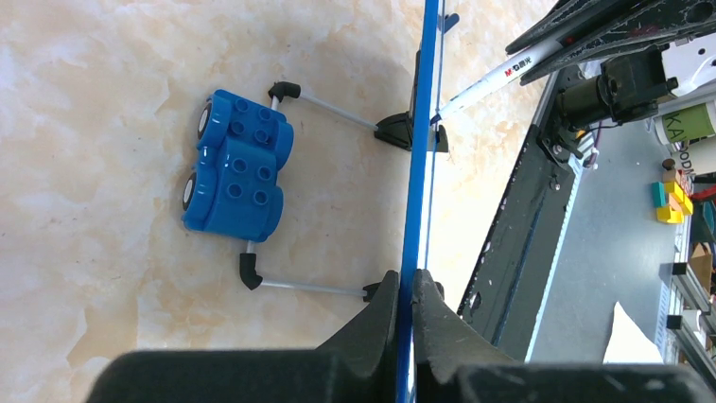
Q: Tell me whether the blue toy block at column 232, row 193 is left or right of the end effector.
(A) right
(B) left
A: (B) left
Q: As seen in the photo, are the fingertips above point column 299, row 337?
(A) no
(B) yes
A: (B) yes
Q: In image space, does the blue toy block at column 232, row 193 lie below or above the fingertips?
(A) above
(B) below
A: (A) above
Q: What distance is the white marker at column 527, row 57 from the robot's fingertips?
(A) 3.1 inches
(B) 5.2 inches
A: (B) 5.2 inches
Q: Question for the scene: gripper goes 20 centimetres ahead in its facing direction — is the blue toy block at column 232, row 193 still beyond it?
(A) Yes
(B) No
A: (B) No
